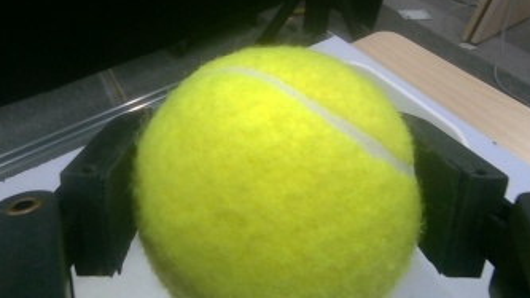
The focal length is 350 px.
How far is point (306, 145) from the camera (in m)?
0.064
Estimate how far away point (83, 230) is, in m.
0.068
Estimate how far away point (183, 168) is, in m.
0.067
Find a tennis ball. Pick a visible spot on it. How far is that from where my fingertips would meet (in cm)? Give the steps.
Where the fingertips would meet: pixel (262, 126), depth ≈ 11.2 cm
Tennis ball: pixel (276, 187), depth ≈ 6.3 cm
Ahead = object depth - fingertip depth = 6.3 - 11.2 = -4.9 cm
Right of the fingertips ≈ -0.1 cm
Down from the fingertips ≈ 0.8 cm
Total distance = √(ahead² + right² + down²) = √((-4.9)² + (-0.1)² + 0.8²) = 5.0 cm
